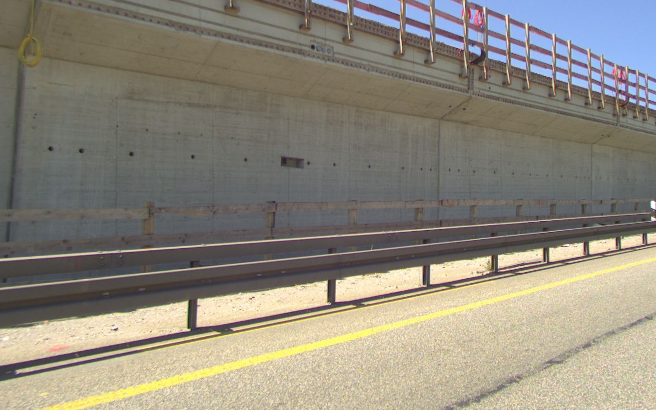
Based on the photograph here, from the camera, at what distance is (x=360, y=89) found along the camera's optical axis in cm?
1120

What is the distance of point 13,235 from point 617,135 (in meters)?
21.3

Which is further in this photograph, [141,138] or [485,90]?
[485,90]

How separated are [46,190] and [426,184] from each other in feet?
29.7

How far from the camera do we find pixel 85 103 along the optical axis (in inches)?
318

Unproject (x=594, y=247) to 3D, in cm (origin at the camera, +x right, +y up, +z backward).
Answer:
(711, -108, -1321)

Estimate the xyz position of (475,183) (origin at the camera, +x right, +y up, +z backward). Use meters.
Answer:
(4.45, 0.62, -14.89)

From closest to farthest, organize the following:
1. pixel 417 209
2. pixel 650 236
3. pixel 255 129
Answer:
pixel 255 129 < pixel 417 209 < pixel 650 236

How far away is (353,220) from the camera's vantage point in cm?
983

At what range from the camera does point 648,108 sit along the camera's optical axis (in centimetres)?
2120

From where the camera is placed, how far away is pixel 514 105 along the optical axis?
14.6 m

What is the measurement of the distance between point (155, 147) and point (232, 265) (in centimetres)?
249

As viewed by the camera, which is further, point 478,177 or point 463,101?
point 478,177

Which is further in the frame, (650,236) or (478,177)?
(650,236)

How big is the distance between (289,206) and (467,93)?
671 cm

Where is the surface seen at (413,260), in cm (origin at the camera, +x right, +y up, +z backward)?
(125, -78, -730)

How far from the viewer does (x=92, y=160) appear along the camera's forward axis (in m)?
8.14

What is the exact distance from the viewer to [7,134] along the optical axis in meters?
7.55

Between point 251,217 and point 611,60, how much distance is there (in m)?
16.0

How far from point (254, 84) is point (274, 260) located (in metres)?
3.47

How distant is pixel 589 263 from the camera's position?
10072 millimetres

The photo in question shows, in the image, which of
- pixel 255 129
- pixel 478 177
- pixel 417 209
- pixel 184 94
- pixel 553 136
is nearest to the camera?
pixel 184 94

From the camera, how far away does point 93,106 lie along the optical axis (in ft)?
26.7
